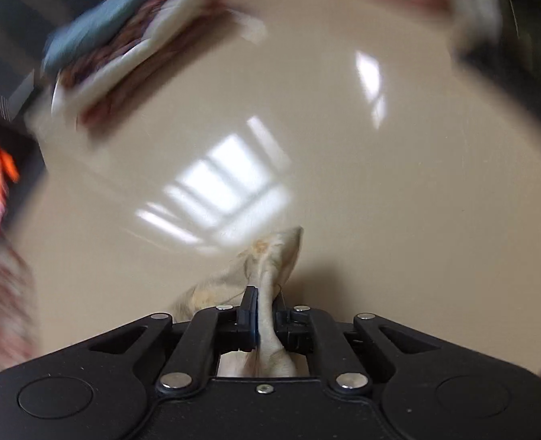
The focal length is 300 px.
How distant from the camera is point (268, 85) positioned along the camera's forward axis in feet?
0.867

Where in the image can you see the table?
(378, 206)

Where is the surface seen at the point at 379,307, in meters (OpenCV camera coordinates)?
(0.066, 0.053, 0.170)

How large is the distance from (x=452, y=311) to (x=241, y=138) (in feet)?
0.684

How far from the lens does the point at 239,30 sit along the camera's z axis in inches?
12.54

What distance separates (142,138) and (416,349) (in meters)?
0.319

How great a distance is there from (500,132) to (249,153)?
0.207 m

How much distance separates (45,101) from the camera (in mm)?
518

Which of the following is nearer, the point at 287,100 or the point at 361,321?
the point at 361,321

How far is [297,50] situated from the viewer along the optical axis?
0.270 m

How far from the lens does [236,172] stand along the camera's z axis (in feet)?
0.788

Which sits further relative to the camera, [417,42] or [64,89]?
[64,89]

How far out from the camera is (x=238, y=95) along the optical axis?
273mm

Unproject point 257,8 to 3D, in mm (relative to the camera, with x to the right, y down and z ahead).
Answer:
(-16, -282, 328)

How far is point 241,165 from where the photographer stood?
0.791 feet

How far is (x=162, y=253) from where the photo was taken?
0.781 feet

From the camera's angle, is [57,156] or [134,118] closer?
[134,118]

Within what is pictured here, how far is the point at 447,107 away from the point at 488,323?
0.162 metres
